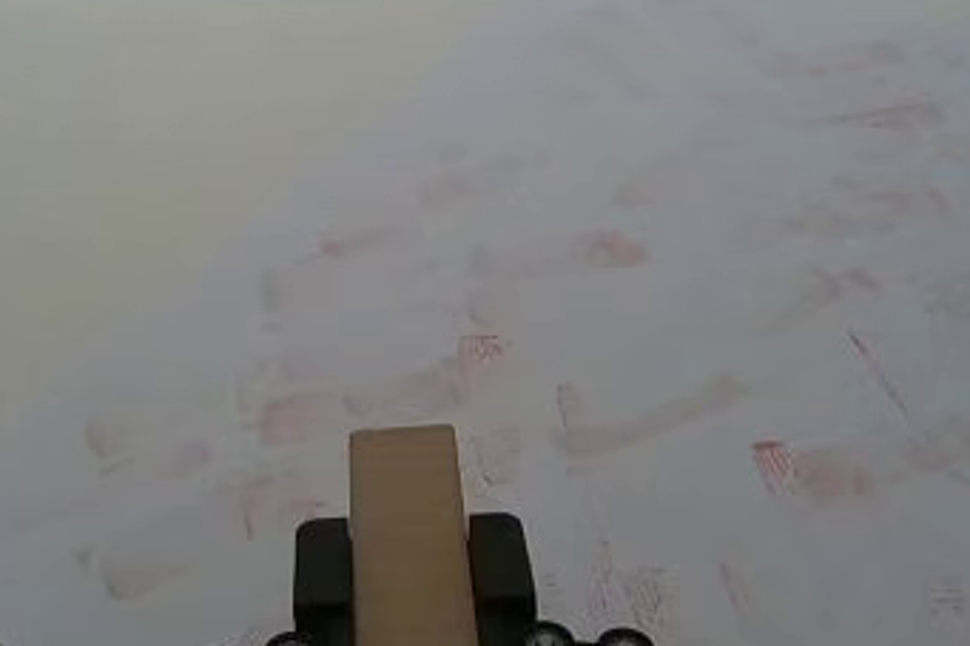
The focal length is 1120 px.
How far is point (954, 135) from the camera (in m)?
0.295
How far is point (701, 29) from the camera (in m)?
0.343
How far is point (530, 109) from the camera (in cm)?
31.5
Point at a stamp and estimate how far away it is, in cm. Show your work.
Pixel: (413, 581)
Edges: (350, 603), (473, 597)
Size in pixels = √((473 − 350)² + (603 − 597)²) = 123 px
Real size ≈ 1.8 cm
Distance = focal length × real size ÷ size in pixels = 1120 × 1.8 ÷ 123 = 16.4 cm
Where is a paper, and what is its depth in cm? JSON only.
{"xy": [755, 300], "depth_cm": 25.3}
